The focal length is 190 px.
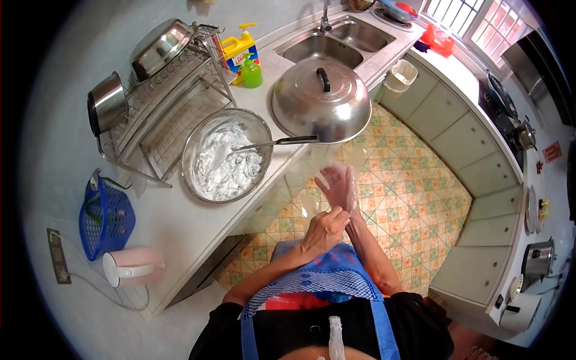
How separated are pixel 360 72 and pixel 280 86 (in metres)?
0.398

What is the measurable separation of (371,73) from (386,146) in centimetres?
92.7

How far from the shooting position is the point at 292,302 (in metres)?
0.243

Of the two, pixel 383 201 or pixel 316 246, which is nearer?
pixel 316 246

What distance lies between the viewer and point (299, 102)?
1.923 feet

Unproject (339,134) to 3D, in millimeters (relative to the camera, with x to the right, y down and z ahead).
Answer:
(152, -176, 718)

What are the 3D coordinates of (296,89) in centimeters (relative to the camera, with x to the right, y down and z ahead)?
(-1.5, -30.0, 57.2)

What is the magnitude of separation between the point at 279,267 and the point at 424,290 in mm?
1660

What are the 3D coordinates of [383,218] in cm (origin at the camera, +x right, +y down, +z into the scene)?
(65.2, 31.7, 134.9)

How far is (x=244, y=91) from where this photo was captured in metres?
0.698

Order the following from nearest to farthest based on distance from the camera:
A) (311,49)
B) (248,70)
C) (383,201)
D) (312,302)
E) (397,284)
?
(312,302), (397,284), (248,70), (311,49), (383,201)

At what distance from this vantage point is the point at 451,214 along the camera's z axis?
132.3 centimetres

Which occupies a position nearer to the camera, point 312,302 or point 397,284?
point 312,302

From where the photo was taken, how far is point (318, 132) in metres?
0.679

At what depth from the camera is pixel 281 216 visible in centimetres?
131.4

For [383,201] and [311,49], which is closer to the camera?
[311,49]

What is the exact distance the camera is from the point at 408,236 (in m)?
1.329

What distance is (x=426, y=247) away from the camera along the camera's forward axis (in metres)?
1.275

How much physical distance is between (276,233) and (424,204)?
4.279ft

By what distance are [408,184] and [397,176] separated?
0.473 feet

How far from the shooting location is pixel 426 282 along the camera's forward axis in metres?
1.190

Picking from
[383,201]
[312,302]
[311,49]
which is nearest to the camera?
[312,302]

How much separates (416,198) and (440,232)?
1.459 ft
